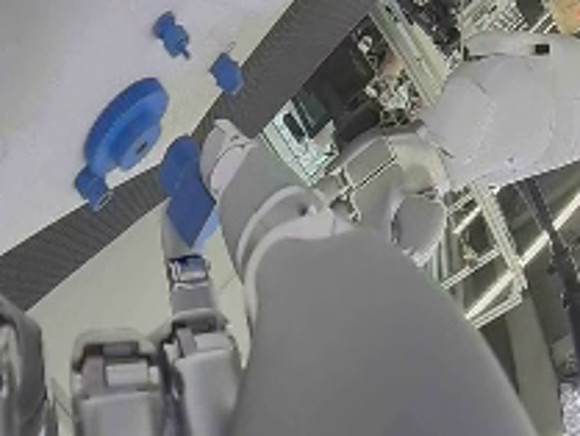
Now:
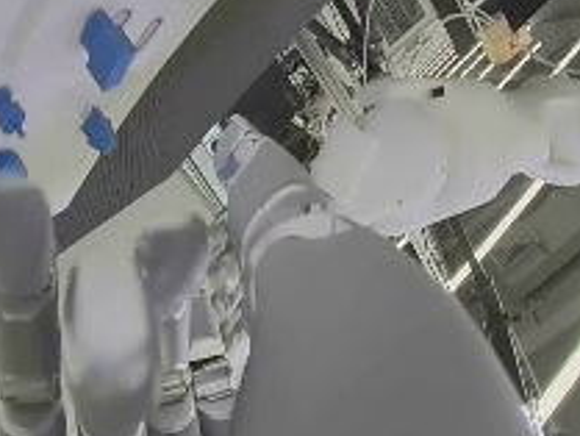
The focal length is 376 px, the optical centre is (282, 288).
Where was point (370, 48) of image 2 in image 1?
[449, 12]
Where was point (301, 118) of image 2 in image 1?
[373, 87]
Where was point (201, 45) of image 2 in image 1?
[312, 0]
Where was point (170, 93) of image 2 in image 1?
[279, 45]
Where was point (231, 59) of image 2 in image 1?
[330, 17]
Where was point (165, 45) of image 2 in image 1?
out of view
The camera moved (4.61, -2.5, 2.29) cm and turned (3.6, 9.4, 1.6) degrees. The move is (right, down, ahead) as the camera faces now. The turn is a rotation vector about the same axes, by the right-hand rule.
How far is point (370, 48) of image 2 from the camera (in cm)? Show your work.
In image 1: (449, 12)
Lens distortion: too large to triangulate
Depth by eye ~ 71.0 cm
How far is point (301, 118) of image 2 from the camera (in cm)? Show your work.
In image 1: (373, 87)
Lens distortion: too large to triangulate
Depth by eye ~ 187.4 cm
